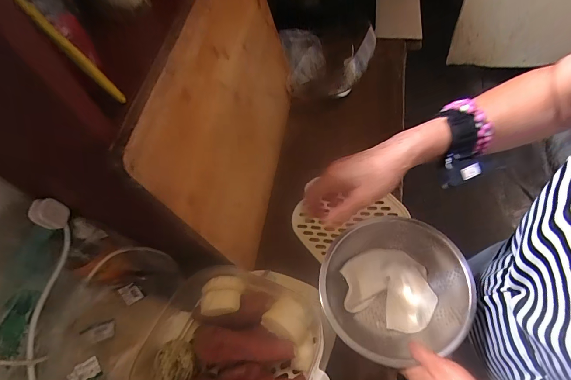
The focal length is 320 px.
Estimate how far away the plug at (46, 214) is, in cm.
50.2
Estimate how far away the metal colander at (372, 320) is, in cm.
51.6
